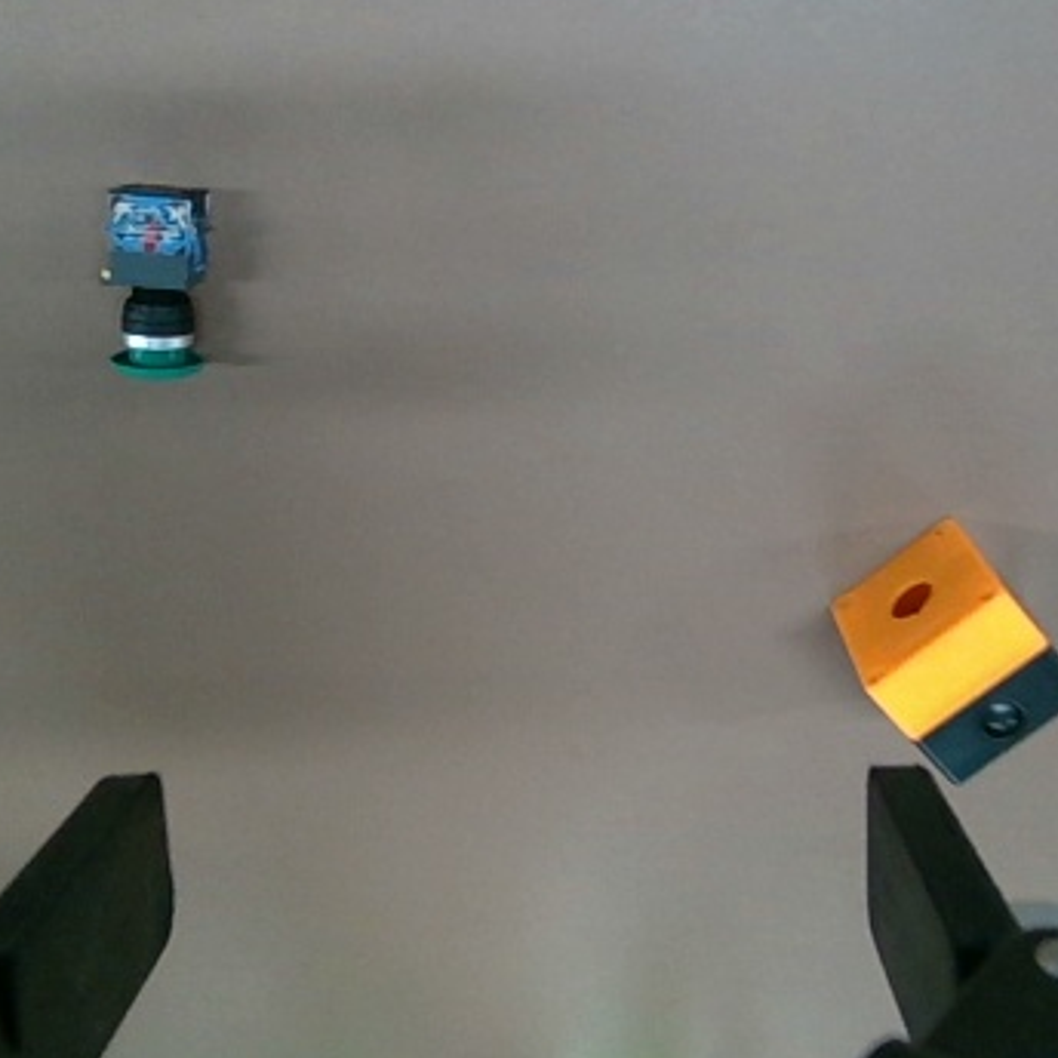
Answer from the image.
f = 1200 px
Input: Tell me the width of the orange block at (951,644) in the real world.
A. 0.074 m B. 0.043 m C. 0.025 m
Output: A.
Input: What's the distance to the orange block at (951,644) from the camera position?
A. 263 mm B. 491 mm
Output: B.
